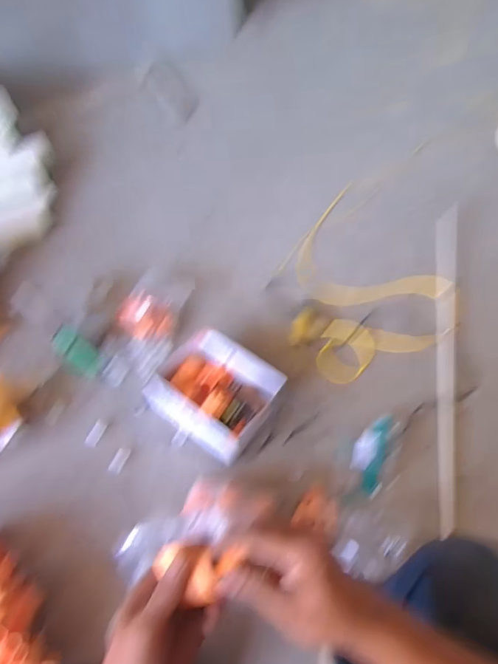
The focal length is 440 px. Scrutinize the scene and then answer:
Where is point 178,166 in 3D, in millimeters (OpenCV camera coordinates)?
(-266, -611, 1817)

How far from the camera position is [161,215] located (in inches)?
63.45

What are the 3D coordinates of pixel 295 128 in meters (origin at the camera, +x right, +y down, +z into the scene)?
(0.223, -0.907, 2.179)

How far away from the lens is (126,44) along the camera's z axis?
203.7 cm

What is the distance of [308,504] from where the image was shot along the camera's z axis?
35.79 inches

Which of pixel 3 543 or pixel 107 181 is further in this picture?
pixel 107 181

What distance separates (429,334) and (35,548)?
111.5 cm

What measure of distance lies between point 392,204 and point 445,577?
1347 millimetres

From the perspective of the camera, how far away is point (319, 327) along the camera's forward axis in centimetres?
121.8

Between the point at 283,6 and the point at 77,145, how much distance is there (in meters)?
1.49

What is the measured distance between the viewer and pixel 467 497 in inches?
37.62

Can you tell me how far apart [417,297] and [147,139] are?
3.919 ft

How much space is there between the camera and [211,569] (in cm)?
35.1

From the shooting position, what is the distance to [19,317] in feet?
3.90

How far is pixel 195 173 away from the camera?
1.83 m

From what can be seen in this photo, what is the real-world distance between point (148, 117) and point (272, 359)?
123.0 cm

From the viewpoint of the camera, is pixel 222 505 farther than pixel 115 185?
No

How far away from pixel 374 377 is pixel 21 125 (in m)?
1.51

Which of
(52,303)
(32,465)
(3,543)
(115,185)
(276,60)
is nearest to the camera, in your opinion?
(3,543)

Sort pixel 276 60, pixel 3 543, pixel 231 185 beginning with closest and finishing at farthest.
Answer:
pixel 3 543 < pixel 231 185 < pixel 276 60

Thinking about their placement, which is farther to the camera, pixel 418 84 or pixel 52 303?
pixel 418 84

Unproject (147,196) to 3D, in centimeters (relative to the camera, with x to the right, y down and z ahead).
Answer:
(-35.1, -45.7, 165.5)

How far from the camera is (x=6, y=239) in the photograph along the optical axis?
1410mm
